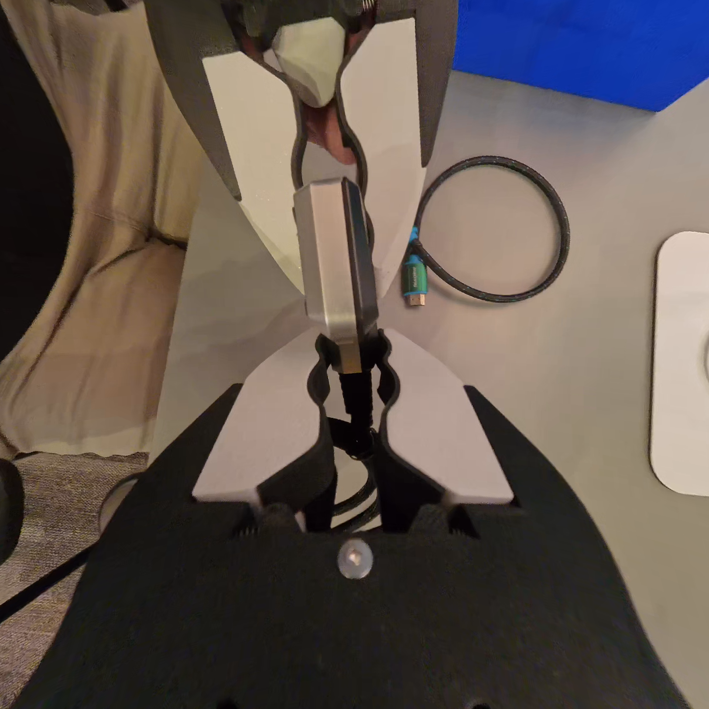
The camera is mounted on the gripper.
Assess if the surface at (576,111) is at a larger distance from the camera than the surface at (326,469). Reply YES or NO.
Answer:
YES
Tell me the distance from the camera to the surface at (322,518). Reply in plain English.
Answer:
The depth is 9.2 in.
Check whether the distance from the camera to the surface at (475,379) is below 7 in. Reply YES or NO.
Answer:
NO
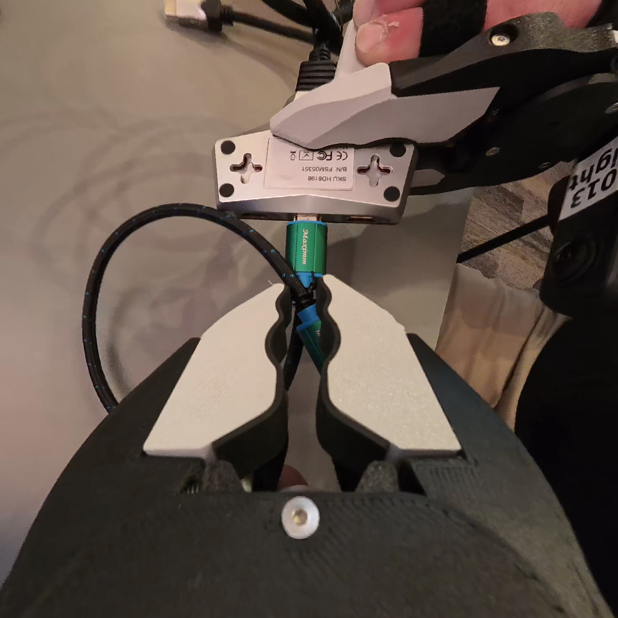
Assess if the surface at (175,151) is at a larger distance from the camera than the surface at (566,90). Reply YES or NO.
Answer:
YES
Tell me the distance from the camera to the surface at (61,126). Reply in plain English.
Answer:
The depth is 8.4 in.
Check whether the distance from the camera to the surface at (313,163) is below 3 in. Reply YES or NO.
Answer:
NO
